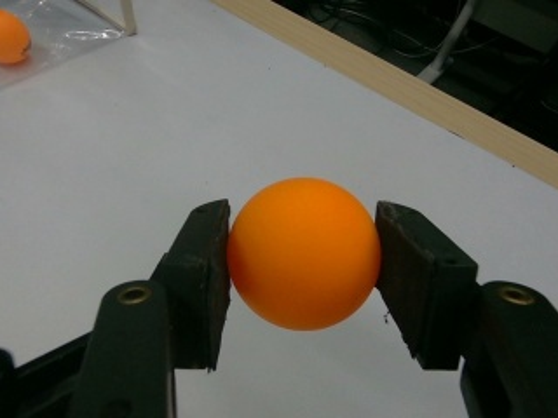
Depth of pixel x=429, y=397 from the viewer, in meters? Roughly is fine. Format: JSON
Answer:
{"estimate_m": 0.21}
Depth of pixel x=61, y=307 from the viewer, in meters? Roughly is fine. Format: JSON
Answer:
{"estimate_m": 0.21}
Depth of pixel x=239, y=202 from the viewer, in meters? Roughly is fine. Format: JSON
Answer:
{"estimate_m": 0.27}
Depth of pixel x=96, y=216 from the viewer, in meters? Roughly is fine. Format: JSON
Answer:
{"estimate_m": 0.25}
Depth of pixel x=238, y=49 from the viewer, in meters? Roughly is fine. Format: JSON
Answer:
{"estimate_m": 0.38}
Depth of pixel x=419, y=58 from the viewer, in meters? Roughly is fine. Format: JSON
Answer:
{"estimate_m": 1.60}
